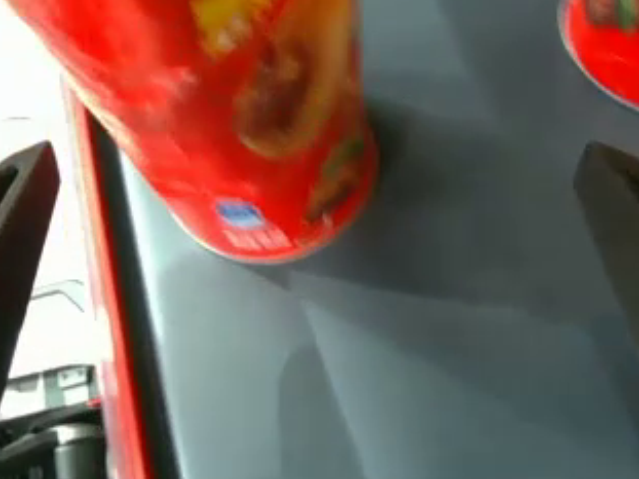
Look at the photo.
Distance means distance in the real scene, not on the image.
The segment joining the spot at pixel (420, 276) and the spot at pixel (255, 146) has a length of 8.1 cm.
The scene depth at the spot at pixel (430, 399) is 18.5 cm.
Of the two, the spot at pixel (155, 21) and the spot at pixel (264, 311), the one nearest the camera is the spot at pixel (155, 21).
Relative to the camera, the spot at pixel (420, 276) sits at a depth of 19.7 cm.
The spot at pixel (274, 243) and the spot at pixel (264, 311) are 2.4 cm apart.
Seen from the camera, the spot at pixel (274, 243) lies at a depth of 18.3 cm.
